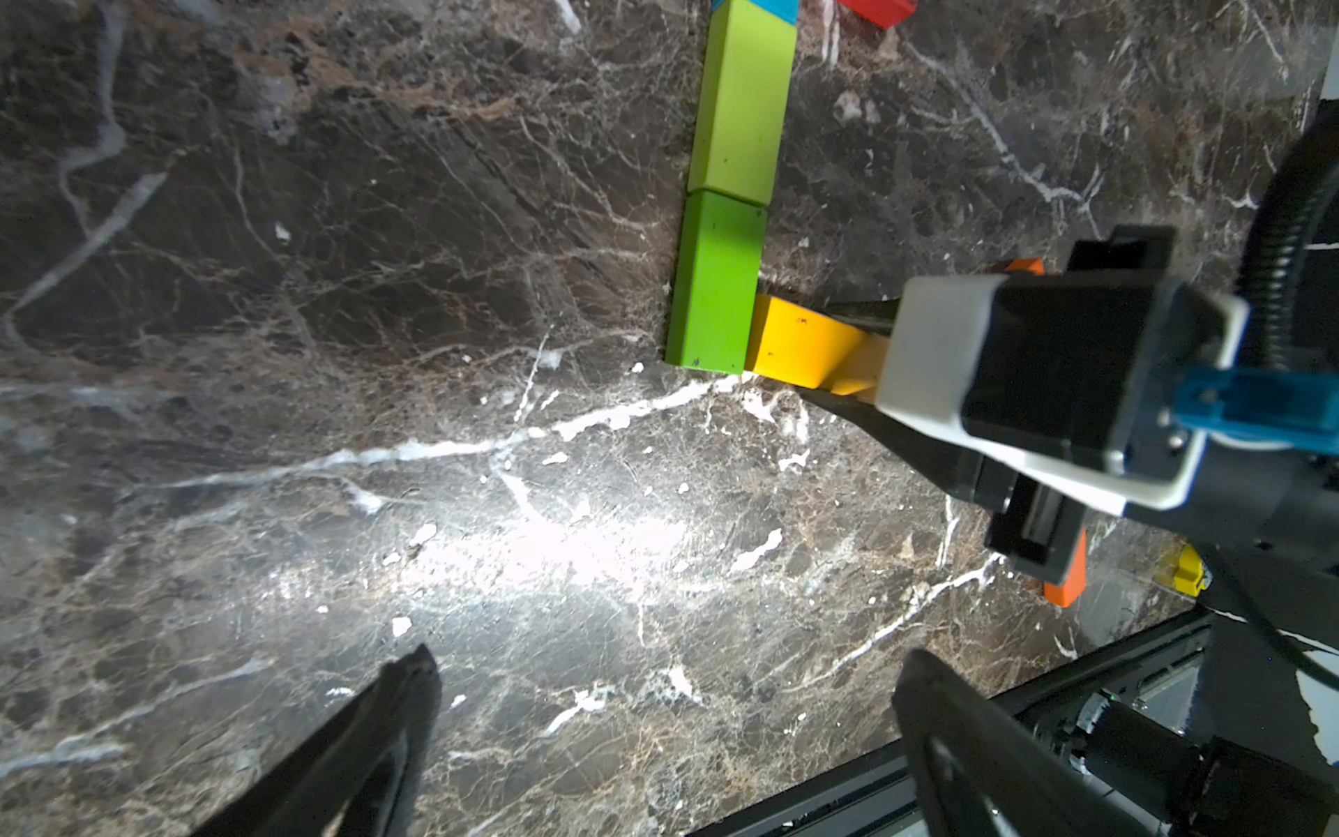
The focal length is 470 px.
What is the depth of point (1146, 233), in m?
0.134
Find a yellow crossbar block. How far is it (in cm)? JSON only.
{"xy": [806, 350], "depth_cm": 19.9}
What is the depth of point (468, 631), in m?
0.170
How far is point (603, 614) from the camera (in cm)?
19.2
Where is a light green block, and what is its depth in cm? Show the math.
Pixel: (750, 39)
Edge pixels: (701, 94), (785, 107)
Size in pixels = sqrt((785 - 701)^2 + (107 - 94)^2) = 85 px
True size ≈ 3.3 cm
Distance = focal length * true size / size in pixels = 470 * 3.3 / 85 = 18.2 cm
